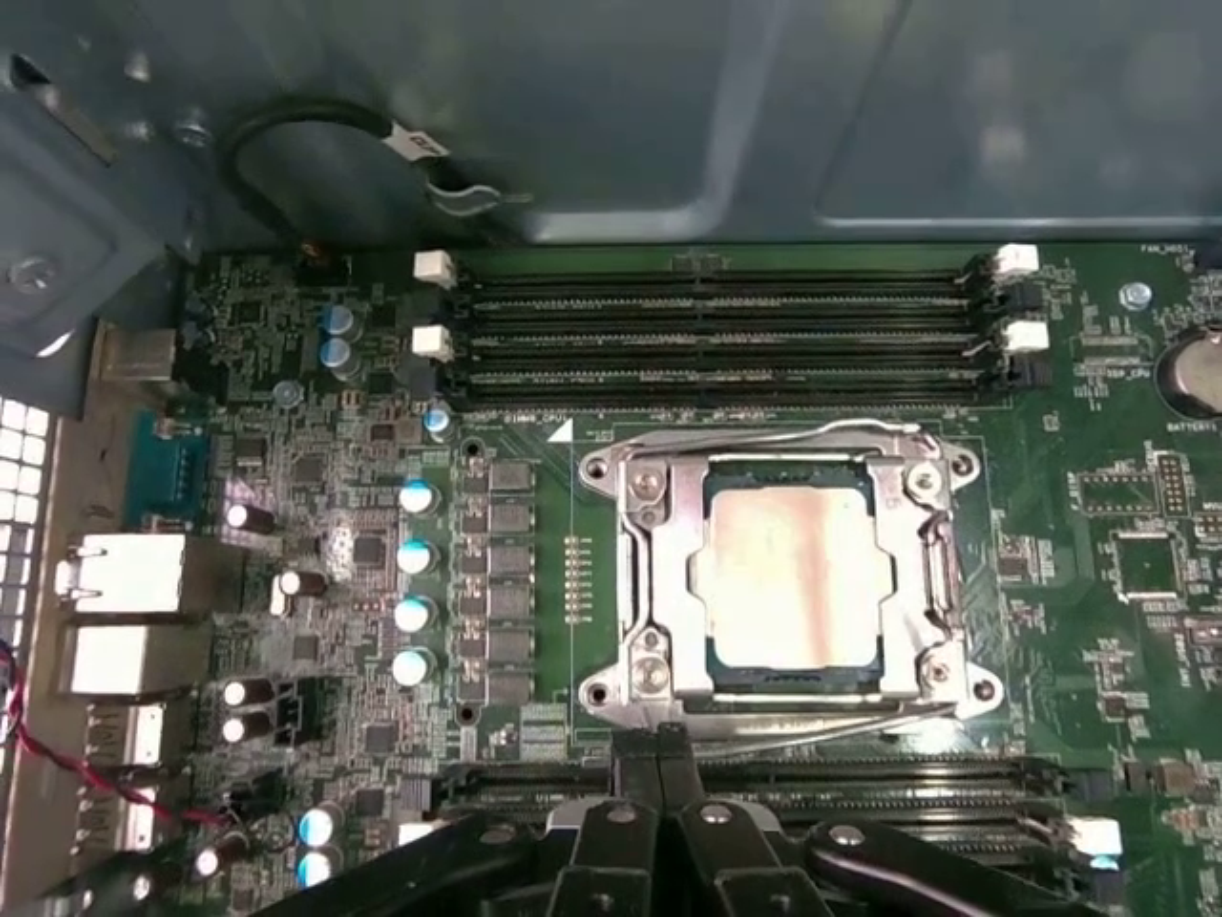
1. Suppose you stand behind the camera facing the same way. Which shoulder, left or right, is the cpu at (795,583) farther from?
left
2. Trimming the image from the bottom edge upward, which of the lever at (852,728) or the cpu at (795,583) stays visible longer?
the cpu
